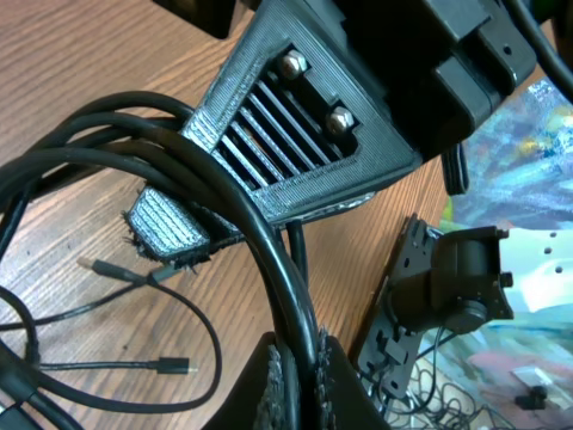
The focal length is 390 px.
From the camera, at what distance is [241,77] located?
10.9cm

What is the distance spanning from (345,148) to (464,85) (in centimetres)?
3.6

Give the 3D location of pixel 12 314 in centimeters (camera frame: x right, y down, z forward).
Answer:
(-20.7, 7.6, 30.3)

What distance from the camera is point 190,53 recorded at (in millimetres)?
493

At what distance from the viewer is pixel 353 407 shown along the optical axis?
0.059 meters

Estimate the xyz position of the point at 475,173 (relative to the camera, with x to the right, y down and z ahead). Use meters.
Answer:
(0.466, -0.101, 0.930)

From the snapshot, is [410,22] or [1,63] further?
[1,63]

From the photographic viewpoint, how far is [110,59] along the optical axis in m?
0.435

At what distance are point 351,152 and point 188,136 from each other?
4.6 cm

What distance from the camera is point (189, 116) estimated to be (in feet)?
0.356

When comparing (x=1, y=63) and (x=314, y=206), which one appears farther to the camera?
(x=1, y=63)

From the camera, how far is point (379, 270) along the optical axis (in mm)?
498

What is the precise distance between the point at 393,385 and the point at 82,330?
12.02 inches

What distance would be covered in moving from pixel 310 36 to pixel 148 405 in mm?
316

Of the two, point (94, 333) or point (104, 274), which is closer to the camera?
point (94, 333)

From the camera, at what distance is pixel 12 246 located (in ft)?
1.051

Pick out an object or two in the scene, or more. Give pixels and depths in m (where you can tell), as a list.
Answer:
- silver-tipped plug (180, 367): 0.342 m
- cables (273, 246)

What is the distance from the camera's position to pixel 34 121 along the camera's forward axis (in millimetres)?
369
